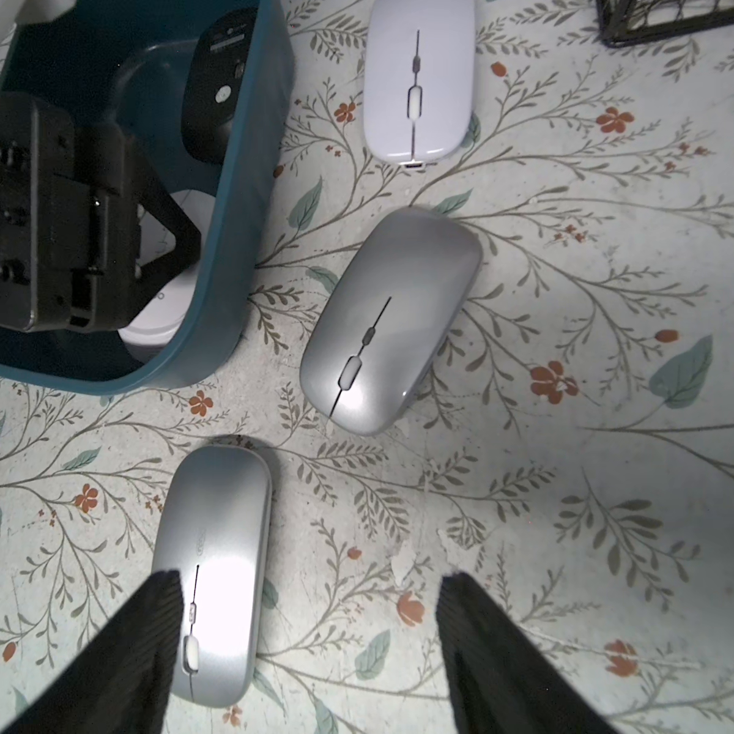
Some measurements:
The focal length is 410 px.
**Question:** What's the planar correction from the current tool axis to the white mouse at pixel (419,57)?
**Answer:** 51 millimeters right and 125 millimeters up.

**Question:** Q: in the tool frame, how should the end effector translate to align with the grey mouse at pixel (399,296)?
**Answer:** 37 millimeters right and 28 millimeters up.

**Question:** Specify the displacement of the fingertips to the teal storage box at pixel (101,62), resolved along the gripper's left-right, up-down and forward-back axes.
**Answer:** 154 millimeters left, 134 millimeters up and 281 millimeters forward.

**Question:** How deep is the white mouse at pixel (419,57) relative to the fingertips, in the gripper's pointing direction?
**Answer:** 195 millimeters.

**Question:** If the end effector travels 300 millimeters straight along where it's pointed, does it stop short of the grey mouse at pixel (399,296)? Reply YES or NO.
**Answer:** NO.

